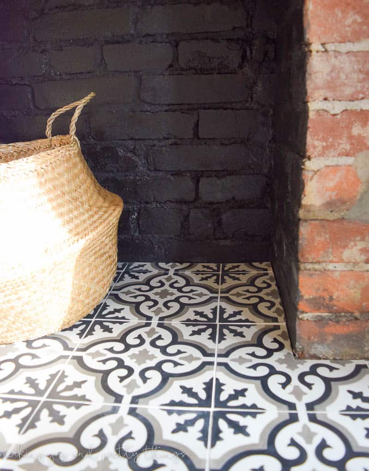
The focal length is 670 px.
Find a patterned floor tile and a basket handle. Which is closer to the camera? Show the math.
Patterned floor tile: at (138, 359), depth ≈ 94.5 cm
Basket handle: at (73, 119), depth ≈ 104.7 cm
Depths: 94.5 < 104.7
Answer: patterned floor tile
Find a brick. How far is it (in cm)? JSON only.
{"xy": [208, 158], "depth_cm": 117.9}
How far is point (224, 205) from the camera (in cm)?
119.9
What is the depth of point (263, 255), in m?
1.23
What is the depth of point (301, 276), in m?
0.90
